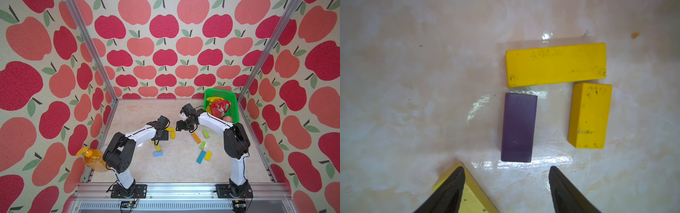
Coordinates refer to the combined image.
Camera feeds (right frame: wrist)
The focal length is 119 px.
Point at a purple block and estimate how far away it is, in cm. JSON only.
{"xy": [517, 127], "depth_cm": 10.8}
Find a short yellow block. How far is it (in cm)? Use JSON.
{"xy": [590, 114], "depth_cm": 11.2}
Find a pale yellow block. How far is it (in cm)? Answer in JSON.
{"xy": [472, 199], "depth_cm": 11.3}
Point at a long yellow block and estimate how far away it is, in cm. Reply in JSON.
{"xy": [556, 64], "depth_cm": 10.4}
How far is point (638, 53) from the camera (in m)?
0.124
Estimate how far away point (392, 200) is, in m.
0.123
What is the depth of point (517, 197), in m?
0.133
